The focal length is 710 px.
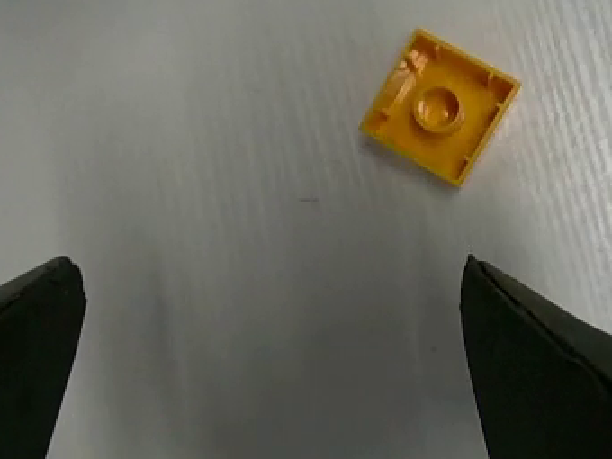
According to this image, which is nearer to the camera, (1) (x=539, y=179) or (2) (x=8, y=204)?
(1) (x=539, y=179)

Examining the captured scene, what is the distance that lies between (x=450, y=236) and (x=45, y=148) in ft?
0.45

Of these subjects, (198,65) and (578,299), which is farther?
(198,65)

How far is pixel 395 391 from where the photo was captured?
0.21 m

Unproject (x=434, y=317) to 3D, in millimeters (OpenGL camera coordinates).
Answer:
(38, -26, -209)

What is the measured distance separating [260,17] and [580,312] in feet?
0.42

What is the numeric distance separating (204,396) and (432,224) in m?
0.09

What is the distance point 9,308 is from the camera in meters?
0.11

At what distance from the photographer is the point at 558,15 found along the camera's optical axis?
19.5cm

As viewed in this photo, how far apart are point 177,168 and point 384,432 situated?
0.10m

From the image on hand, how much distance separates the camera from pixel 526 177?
0.20 metres

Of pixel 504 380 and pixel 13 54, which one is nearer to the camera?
pixel 504 380

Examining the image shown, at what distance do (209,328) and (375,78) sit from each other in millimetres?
94

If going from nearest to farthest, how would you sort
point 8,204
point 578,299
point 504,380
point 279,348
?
point 504,380 < point 578,299 < point 279,348 < point 8,204

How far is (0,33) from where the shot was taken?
240 millimetres

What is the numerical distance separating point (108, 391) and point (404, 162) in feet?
0.41

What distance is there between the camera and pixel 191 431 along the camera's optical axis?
231 mm

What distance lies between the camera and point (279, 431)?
0.22 metres

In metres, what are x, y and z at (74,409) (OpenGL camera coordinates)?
(-0.078, -0.061, -0.241)

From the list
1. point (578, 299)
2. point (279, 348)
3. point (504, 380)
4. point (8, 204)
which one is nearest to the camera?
point (504, 380)

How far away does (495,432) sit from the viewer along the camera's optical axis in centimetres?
12.7

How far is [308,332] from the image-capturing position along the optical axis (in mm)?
219

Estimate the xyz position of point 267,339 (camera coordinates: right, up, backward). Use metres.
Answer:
(-0.012, -0.034, -0.222)
